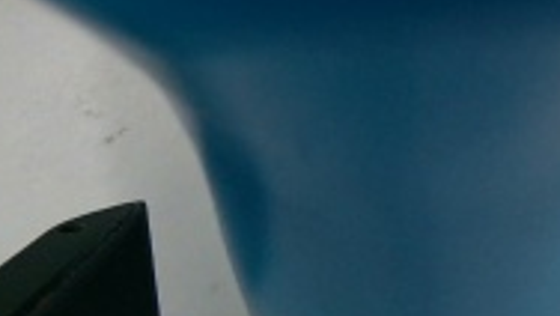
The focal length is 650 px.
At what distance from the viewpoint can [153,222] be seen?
0.191 meters

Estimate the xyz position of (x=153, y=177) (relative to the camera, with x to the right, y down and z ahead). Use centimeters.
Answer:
(-3.6, 0.6, 20.0)

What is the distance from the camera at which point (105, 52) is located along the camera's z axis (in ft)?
0.770

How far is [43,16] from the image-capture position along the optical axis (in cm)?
25.2

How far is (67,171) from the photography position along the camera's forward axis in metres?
0.208

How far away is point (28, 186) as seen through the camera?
0.208 m

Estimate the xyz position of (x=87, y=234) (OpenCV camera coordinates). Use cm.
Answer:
(-2.5, 1.0, 9.0)

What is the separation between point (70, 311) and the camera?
0.258 ft

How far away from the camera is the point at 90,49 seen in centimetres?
23.8

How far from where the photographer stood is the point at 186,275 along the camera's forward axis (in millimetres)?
178

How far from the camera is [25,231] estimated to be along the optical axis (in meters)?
0.198
